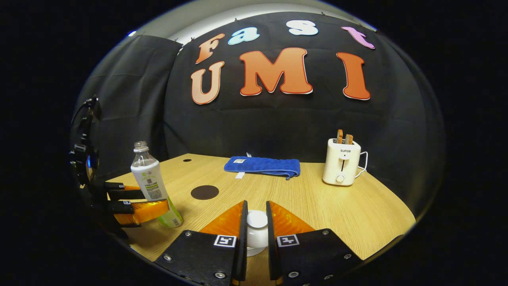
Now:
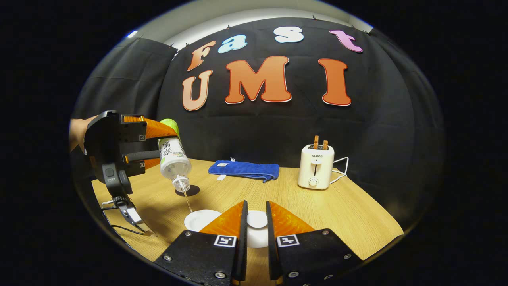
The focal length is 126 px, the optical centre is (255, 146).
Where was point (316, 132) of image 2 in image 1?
[336, 125]
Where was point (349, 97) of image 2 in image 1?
[368, 91]
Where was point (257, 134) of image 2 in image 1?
[276, 128]
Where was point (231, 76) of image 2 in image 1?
[245, 67]
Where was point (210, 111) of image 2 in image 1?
[222, 104]
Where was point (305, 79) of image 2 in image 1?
[325, 72]
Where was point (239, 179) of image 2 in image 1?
[260, 177]
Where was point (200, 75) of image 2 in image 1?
[210, 67]
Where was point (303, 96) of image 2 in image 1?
[324, 89]
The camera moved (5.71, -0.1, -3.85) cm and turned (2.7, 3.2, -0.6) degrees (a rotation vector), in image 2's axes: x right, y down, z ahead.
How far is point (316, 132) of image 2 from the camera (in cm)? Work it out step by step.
In image 1: (336, 125)
Lens distortion: too large to triangulate
Estimated depth ≈ 52.7 cm
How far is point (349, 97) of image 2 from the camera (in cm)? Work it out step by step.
In image 1: (368, 91)
Lens distortion: too large to triangulate
Estimated depth ≈ 42.3 cm
